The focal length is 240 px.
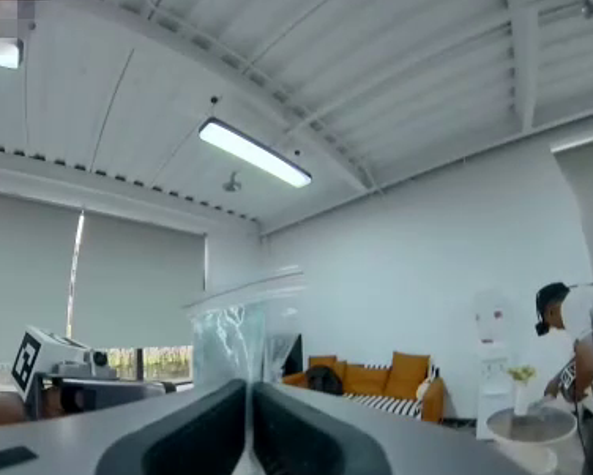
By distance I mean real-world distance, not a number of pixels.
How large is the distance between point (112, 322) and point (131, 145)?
2001 millimetres

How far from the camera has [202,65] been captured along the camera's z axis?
1.292m

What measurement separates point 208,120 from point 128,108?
0.825 m

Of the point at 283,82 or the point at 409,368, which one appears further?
the point at 409,368

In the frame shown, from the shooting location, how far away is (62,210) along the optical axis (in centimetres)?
198.0

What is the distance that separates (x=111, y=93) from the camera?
1.412 meters

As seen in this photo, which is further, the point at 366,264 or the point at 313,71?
the point at 366,264

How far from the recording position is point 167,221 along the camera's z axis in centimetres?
299.0

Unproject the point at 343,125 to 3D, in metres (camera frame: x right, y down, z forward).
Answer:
(0.463, -1.074, 2.245)

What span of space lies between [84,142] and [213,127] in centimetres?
150.5

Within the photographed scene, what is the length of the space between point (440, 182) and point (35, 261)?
15.230ft

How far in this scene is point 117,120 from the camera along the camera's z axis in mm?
1669

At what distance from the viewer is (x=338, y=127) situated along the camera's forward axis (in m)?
2.262

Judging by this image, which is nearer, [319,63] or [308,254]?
[319,63]

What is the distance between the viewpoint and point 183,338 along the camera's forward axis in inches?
108.68

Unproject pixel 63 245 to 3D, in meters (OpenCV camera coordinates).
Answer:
(-2.588, 0.007, 1.918)

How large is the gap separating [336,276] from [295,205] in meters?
1.278

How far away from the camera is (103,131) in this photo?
1.717 metres

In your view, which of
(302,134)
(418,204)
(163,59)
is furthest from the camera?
(418,204)

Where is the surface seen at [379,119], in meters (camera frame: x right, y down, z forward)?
(0.803, -1.124, 2.190)

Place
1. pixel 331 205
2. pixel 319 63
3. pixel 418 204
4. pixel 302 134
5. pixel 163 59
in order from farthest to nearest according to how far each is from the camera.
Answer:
1. pixel 331 205
2. pixel 418 204
3. pixel 302 134
4. pixel 319 63
5. pixel 163 59

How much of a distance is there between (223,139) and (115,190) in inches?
68.41

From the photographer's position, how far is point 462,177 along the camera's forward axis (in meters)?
2.508
